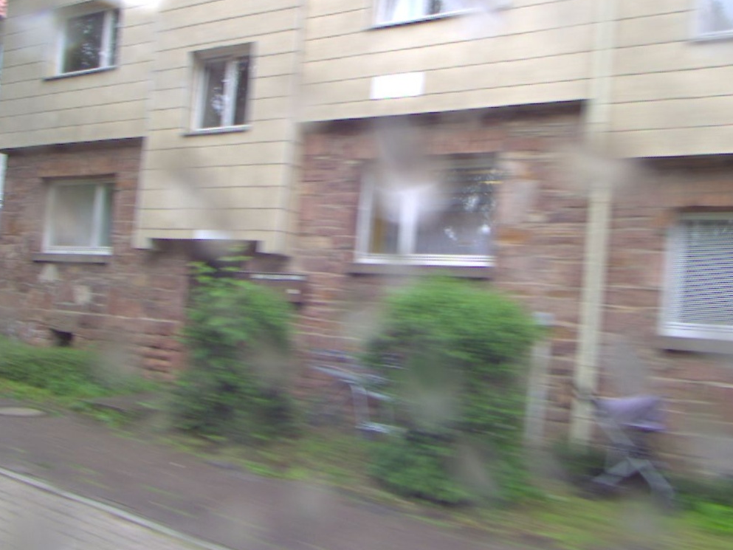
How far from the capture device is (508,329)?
5.90m

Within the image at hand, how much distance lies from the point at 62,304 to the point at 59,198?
201 cm

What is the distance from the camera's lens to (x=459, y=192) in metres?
8.56

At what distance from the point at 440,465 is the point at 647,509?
182 cm

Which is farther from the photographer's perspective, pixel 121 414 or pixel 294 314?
pixel 294 314

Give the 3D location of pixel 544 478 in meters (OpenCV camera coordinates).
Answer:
(1.75, 1.94, 7.10)

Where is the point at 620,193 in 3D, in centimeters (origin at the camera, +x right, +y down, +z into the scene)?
(253, -77, 741)

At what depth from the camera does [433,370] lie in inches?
235

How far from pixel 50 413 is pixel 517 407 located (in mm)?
5207

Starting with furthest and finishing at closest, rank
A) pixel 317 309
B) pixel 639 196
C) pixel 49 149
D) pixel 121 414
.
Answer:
pixel 49 149
pixel 317 309
pixel 121 414
pixel 639 196

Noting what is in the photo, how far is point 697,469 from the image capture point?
6.71 meters

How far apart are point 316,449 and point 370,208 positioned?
314 cm

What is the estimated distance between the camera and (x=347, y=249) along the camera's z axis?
889 centimetres

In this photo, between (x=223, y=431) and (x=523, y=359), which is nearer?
(x=523, y=359)

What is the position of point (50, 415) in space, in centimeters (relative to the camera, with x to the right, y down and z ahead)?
(-348, 149, 785)

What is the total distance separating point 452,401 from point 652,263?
2.70m

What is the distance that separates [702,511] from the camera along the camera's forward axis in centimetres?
644

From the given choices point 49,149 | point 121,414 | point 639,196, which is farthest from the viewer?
point 49,149

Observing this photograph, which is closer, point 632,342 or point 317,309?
point 632,342

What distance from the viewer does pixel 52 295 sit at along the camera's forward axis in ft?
37.5

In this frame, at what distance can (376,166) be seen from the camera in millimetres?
9066

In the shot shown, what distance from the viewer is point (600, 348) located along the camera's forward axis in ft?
24.0

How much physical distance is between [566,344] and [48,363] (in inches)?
254
